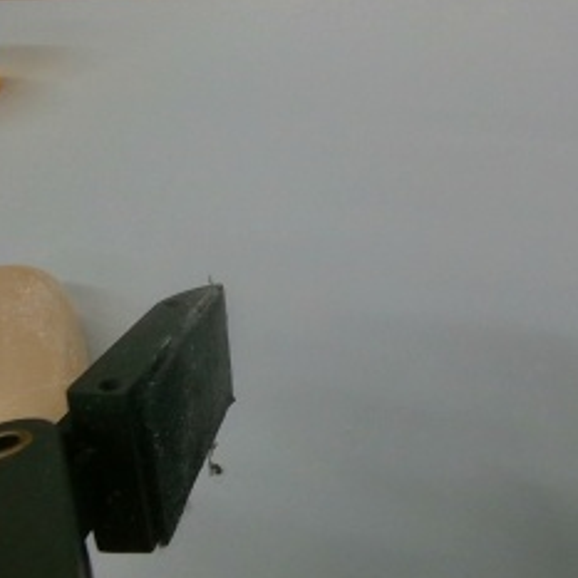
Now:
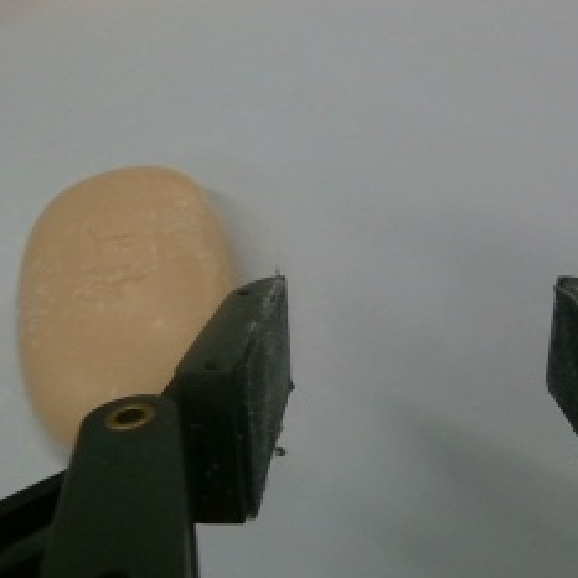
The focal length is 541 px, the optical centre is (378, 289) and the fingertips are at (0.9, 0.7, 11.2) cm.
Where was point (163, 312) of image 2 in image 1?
out of view
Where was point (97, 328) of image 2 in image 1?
out of view
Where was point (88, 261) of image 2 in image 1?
out of view
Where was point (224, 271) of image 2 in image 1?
[70, 346]
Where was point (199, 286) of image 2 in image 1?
[37, 362]
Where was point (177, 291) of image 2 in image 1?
[11, 371]
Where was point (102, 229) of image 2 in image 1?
out of view
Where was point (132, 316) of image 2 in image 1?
out of view
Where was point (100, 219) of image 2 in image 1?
out of view
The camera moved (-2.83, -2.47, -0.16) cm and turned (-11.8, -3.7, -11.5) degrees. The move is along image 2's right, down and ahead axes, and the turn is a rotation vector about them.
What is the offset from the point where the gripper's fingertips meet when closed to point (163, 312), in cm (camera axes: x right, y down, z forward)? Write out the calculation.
Same point in image 1: out of view, so can't triangulate
Depth by eye ≈ 13.0 cm
Right of the camera = (x - centre x) · depth / focal length = (163 - 378) · 13.0 / 541 = -5.2 cm
Down from the camera = (y - centre y) · depth / focal length = (312 - 289) · 13.0 / 541 = 0.6 cm
Offset = (right, down, depth) - fingertips = (-5.2, 0.6, 13.0) - (0.9, 0.7, 11.2) = (-6.1, -0.1, 1.8) cm
Between the fingers? no
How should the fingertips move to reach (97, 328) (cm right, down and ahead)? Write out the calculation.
Same point in image 1: out of view, so can't triangulate
Depth by eye ≈ 12.8 cm
Right of the camera = (x - centre x) · depth / focal length = (97 - 378) · 12.8 / 541 = -6.6 cm
Down from the camera = (y - centre y) · depth / focal length = (328 - 289) · 12.8 / 541 = 0.9 cm
Offset = (right, down, depth) - fingertips = (-6.6, 0.9, 12.8) - (0.9, 0.7, 11.2) = (-7.5, 0.2, 1.6) cm
Between the fingers? no
